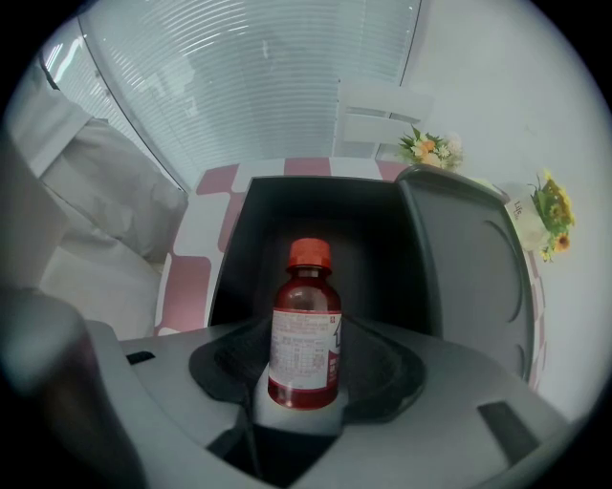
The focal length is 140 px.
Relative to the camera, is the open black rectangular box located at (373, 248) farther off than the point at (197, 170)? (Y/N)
N.
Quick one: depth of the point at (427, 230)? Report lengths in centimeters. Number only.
6.9
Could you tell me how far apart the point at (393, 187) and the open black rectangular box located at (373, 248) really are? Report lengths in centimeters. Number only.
6.2
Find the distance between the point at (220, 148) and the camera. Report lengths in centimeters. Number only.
47.0
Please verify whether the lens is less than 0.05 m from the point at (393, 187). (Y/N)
N.
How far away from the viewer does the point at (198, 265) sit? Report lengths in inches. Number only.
5.2
